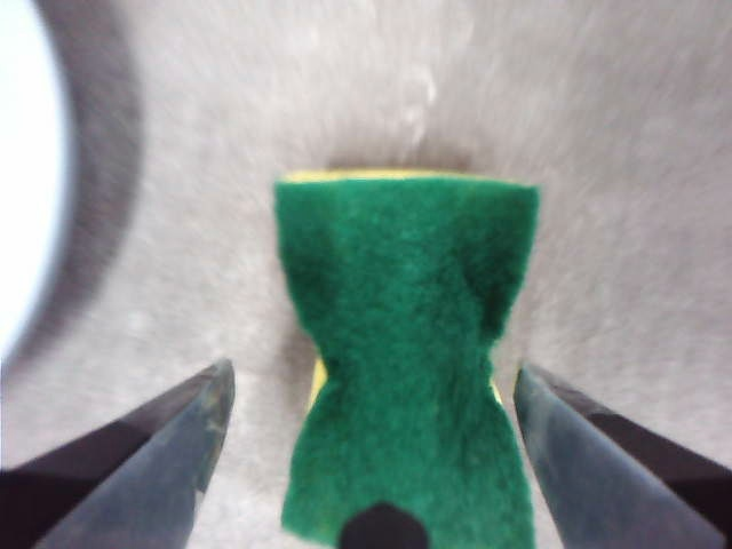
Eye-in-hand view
the sponge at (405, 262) lateral offset from the jaws: right: 0.008m
the sponge forward distance from tips along the gripper's pointing direction: 0.010m
Fingers up or down in cam image for the sponge: up
